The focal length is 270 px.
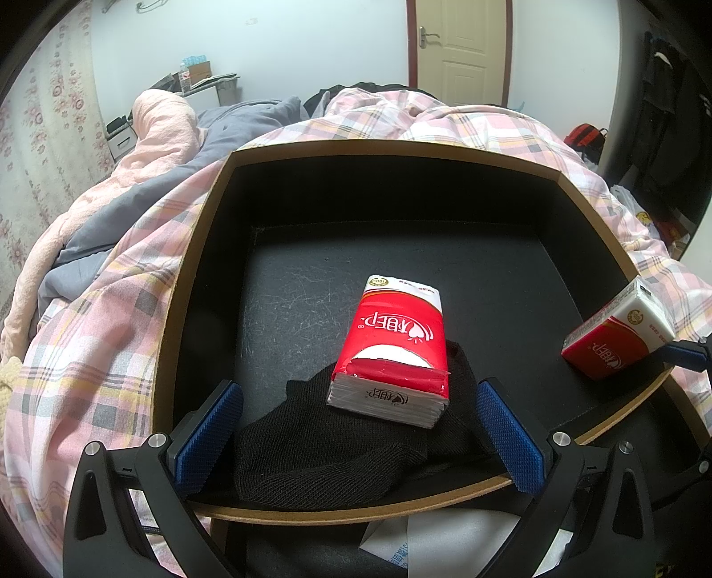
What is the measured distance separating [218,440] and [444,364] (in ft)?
0.333

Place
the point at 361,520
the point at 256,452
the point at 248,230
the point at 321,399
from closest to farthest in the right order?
the point at 361,520 < the point at 256,452 < the point at 321,399 < the point at 248,230

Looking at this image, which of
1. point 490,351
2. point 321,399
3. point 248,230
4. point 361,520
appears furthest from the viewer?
point 248,230

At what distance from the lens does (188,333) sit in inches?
4.42

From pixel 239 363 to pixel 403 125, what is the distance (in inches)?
14.39

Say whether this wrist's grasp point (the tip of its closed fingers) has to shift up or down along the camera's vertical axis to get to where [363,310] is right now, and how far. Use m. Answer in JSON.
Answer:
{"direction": "up", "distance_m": 0.029}

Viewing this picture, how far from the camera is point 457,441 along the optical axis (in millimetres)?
121

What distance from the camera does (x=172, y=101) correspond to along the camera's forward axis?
0.941 ft

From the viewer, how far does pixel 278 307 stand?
7.51 inches

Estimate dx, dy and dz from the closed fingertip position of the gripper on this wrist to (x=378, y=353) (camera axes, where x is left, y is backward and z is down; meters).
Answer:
(-0.008, 0.016, -0.012)

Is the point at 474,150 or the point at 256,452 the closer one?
the point at 256,452

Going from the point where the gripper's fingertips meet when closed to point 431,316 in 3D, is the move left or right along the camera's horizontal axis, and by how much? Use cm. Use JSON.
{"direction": "right", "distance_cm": 4.1}

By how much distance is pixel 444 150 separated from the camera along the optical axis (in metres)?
0.191

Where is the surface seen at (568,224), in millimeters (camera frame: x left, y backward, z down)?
(-209, -208, -76)

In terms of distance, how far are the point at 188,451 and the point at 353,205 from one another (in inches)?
8.46

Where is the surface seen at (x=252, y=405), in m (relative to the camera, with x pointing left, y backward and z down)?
(0.066, -0.152, 0.065)

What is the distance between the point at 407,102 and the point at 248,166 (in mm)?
495

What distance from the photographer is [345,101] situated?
41.9 centimetres

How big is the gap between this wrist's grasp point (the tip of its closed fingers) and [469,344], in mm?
95

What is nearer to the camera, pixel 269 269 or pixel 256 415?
pixel 256 415

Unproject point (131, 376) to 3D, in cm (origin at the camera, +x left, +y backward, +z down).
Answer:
(12.1, -10.4, 4.0)

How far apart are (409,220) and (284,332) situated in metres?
0.154

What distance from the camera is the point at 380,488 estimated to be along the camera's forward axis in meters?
0.087

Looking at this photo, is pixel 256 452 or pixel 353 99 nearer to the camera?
pixel 256 452

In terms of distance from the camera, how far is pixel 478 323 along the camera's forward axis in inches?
7.61

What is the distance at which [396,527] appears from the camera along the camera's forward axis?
0.087 m
